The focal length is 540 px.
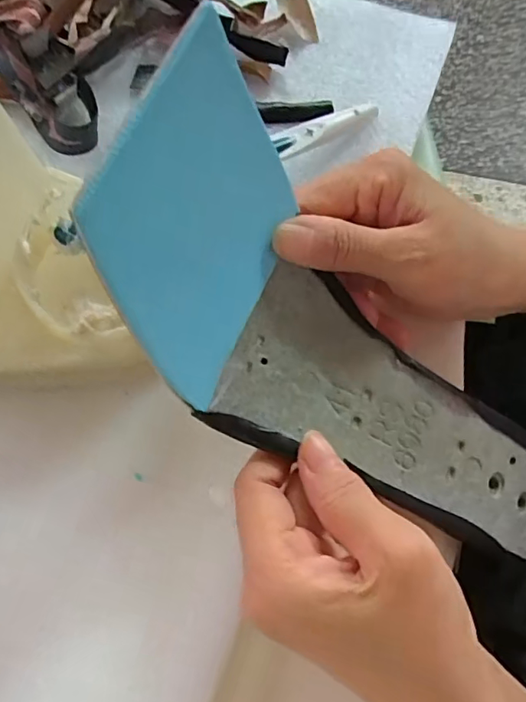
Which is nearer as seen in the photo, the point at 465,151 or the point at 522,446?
the point at 522,446

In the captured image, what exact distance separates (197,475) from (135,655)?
74 millimetres

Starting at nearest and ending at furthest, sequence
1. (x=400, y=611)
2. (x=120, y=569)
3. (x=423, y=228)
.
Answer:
1. (x=400, y=611)
2. (x=423, y=228)
3. (x=120, y=569)

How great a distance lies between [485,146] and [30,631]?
47.58 inches

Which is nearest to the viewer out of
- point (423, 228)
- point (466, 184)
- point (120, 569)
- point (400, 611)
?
point (400, 611)

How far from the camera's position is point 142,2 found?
341 mm

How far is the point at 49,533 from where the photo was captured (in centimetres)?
23.4

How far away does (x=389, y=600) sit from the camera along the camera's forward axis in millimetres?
162

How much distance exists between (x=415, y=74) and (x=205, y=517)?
10.73 inches

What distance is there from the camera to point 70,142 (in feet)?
0.970

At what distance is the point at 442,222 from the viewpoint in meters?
0.207

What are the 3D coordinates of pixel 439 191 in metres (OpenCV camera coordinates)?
(0.071, -0.064, 0.212)

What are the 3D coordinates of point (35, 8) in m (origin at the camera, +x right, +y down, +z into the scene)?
(-0.135, -0.203, 0.321)

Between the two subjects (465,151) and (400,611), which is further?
(465,151)

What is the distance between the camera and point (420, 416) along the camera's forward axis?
0.217 metres

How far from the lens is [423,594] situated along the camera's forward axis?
16.3 cm

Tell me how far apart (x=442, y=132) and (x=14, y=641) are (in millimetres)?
1209

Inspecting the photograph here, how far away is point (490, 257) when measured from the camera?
0.213m

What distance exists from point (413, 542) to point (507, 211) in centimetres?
107.3

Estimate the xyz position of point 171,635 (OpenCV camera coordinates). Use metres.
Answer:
(-0.037, 0.116, 0.220)

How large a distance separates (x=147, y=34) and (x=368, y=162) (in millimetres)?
198

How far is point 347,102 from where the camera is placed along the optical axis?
11.97 inches

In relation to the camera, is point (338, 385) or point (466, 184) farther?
point (466, 184)
